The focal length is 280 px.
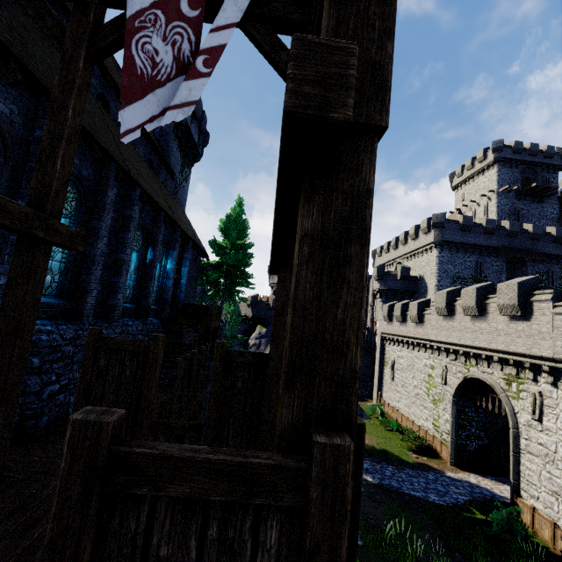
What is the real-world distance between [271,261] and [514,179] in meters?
54.8

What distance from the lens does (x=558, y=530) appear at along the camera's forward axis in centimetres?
1250

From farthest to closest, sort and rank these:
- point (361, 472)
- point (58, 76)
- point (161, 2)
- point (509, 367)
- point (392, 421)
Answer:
1. point (392, 421)
2. point (509, 367)
3. point (58, 76)
4. point (161, 2)
5. point (361, 472)

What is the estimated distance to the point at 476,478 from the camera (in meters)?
18.2

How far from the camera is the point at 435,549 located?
37.0ft

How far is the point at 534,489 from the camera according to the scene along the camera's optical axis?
13.9 meters

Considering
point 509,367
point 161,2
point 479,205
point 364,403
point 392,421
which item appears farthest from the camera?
point 479,205

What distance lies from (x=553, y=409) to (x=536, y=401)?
854 mm

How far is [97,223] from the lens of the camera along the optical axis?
10102 mm

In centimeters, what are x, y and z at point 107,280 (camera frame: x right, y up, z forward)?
(-714, 2, 1156)

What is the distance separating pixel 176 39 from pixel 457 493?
2302cm

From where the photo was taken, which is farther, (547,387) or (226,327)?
(226,327)

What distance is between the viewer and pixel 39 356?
25.2ft

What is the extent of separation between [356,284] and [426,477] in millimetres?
22227

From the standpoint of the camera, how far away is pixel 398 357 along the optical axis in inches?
1150

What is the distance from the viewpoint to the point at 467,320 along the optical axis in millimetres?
19109

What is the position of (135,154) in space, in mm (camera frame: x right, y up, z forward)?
(-7649, 6632, 14789)

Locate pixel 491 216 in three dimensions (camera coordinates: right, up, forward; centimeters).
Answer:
(3207, 984, 4284)

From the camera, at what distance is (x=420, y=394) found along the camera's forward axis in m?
24.5

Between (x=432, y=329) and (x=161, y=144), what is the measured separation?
27.6m

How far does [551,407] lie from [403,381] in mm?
14577

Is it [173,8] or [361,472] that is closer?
[361,472]

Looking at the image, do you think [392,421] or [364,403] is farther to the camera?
[364,403]
